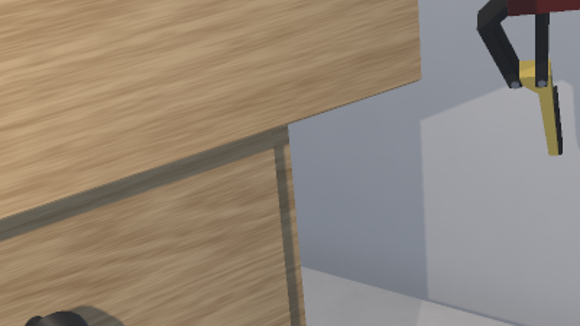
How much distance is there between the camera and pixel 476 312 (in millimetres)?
991

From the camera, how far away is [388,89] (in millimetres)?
413

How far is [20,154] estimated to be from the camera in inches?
13.27

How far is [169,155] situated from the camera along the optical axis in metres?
0.367

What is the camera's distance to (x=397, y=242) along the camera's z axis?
1.020 meters

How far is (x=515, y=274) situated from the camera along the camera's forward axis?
3.127 ft
